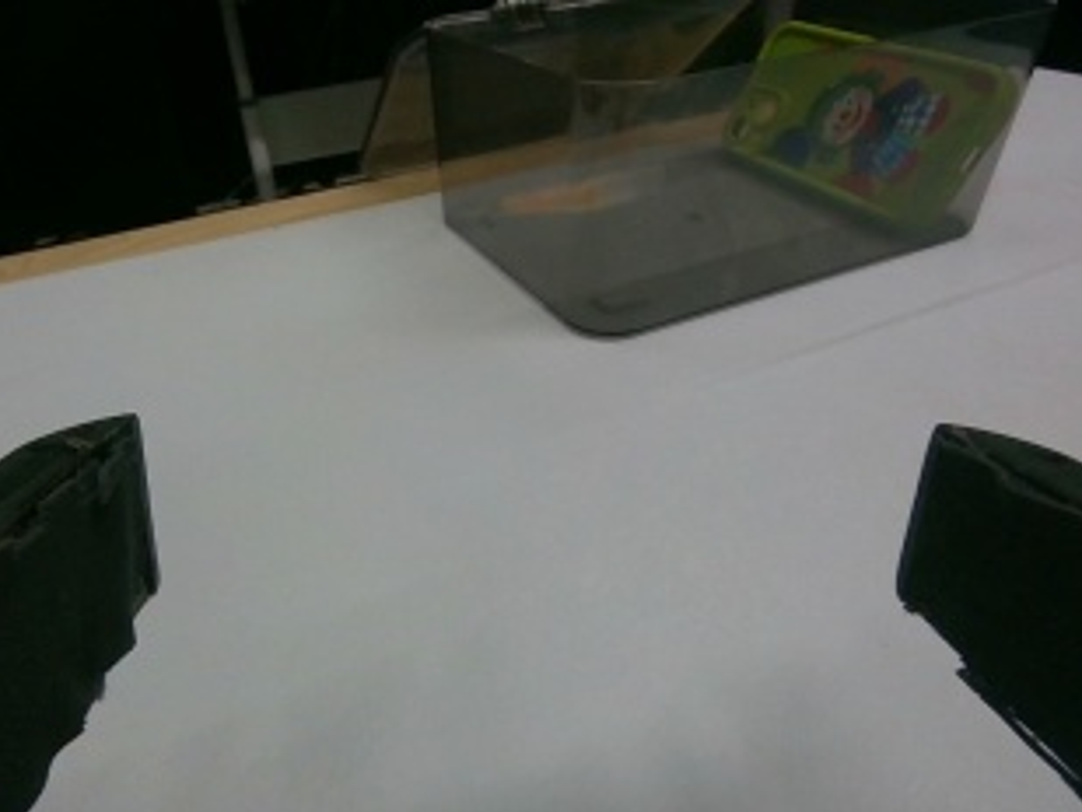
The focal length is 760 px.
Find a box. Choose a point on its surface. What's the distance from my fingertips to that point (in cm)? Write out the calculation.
Where the fingertips would meet: at (520, 471), depth: about 11.4 cm
Box: at (705, 148), depth: about 27.4 cm
Ahead = object depth - fingertip depth = 27.4 - 11.4 = 16.0 cm
Right of the fingertips: about 8.1 cm
Down from the fingertips: about -10.6 cm
Straight-line distance = sqrt(ahead^2 + right^2 + down^2) = sqrt(16.0^2 + 8.1^2 + (-10.6)^2) = 20.8 cm
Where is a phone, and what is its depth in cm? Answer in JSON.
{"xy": [870, 117], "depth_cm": 29.8}
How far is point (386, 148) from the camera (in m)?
0.469
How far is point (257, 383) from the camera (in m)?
0.300
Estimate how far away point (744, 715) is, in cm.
17.4
